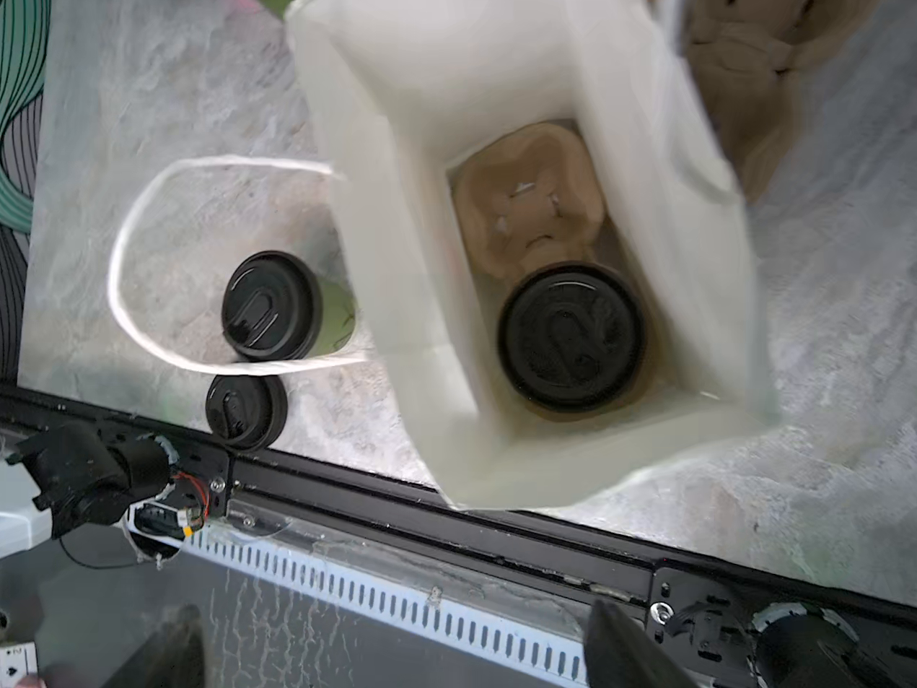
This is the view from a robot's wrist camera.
- How far in the gripper's pointing direction does the lid at (570, 340) lie beyond the fingertips? Use a full sentence.
- In the pointing direction, the distance still to close between the jaws and the lid at (570, 340) is 21.8 cm.
- Should you shift left or right to be lined up with the lid at (570, 340)? Use a full sentence.
- In this image, the lid at (570, 340) sits on the gripper's right.
